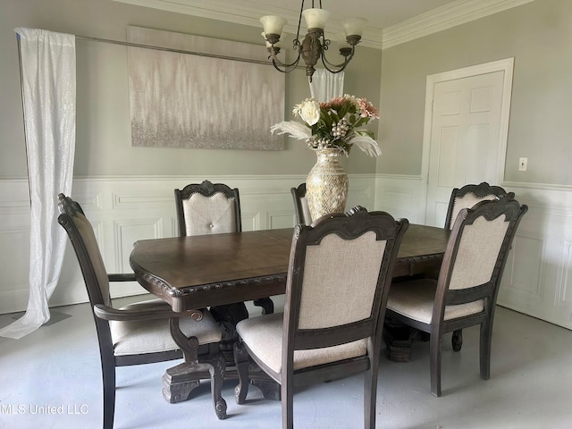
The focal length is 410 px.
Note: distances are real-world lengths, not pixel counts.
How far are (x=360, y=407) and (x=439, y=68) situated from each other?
3.19 metres

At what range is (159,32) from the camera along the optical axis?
340 cm

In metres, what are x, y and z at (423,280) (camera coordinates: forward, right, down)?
(2.61, 0.88, 0.42)

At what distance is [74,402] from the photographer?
79.4 inches

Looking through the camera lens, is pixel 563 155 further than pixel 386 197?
No

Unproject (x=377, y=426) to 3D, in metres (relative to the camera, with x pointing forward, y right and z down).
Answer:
(1.88, 0.42, 0.97)

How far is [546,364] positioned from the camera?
8.10 ft

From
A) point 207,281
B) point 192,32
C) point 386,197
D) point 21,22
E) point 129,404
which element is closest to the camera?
point 207,281

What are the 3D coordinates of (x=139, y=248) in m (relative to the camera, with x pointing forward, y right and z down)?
(2.23, -0.80, 0.18)

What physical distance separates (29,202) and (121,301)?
1.06 metres

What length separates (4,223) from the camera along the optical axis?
10.0 ft

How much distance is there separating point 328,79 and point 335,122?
2.08 m

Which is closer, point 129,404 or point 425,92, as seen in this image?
point 129,404

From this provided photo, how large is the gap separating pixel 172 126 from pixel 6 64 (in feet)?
4.04

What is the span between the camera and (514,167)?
10.8 ft

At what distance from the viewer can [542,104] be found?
122 inches

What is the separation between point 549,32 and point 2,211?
4276mm

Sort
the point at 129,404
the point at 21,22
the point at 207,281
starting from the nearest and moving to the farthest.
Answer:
the point at 207,281 → the point at 129,404 → the point at 21,22

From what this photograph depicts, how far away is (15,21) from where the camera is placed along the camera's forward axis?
2951 mm

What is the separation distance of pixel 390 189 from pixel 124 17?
305 cm

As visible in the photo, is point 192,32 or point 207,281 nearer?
point 207,281

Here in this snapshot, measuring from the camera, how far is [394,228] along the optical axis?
1.55 m

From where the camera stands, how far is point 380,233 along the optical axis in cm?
153
